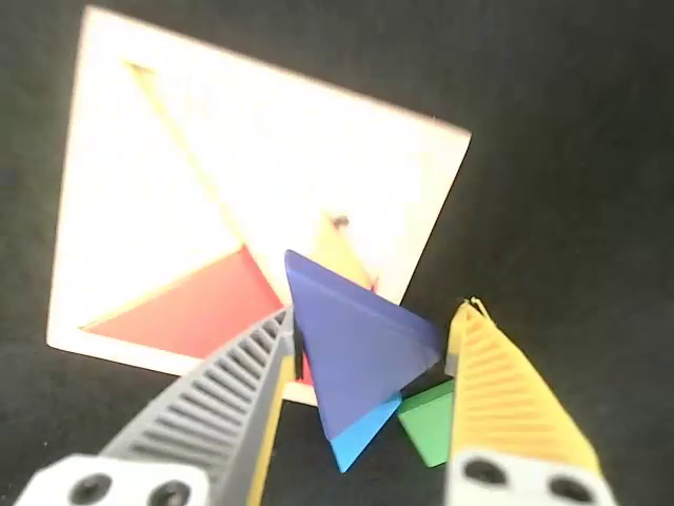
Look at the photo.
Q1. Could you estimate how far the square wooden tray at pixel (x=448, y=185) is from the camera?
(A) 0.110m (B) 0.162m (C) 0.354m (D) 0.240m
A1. (B) 0.162m

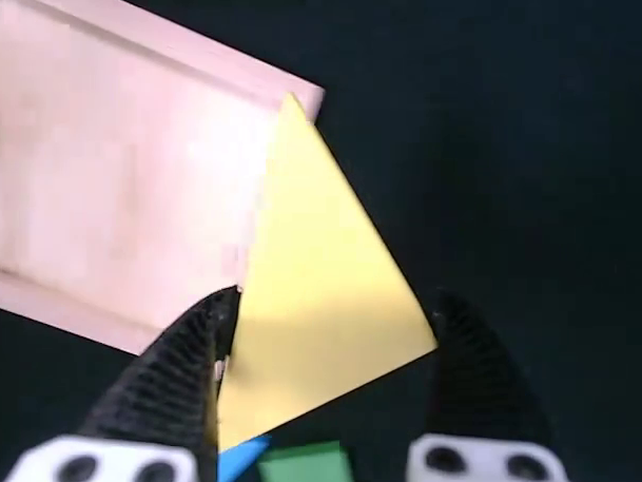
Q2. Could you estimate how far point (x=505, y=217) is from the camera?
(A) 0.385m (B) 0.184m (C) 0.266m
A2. (B) 0.184m

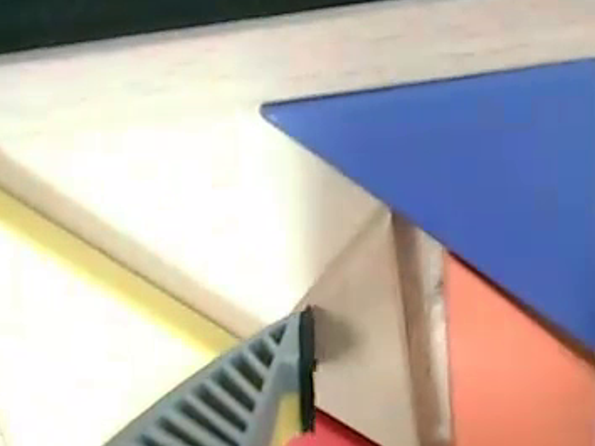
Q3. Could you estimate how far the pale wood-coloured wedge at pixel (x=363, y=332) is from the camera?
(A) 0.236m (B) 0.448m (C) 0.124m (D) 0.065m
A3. (C) 0.124m

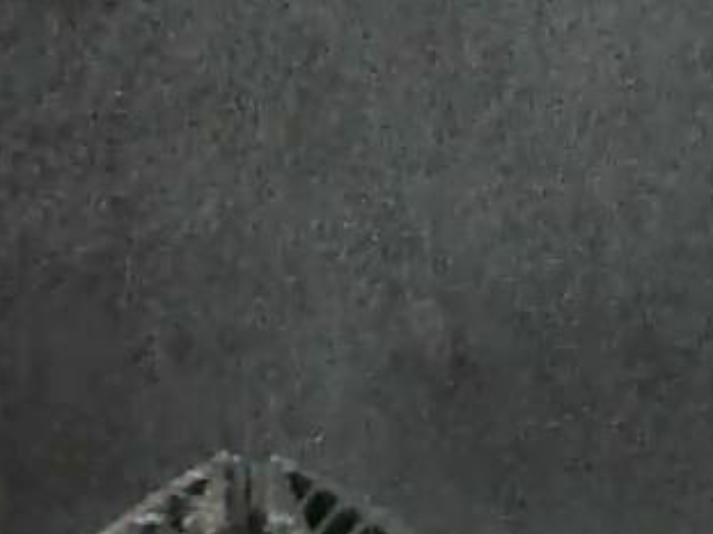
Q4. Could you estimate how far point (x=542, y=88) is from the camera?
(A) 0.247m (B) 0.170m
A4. (B) 0.170m

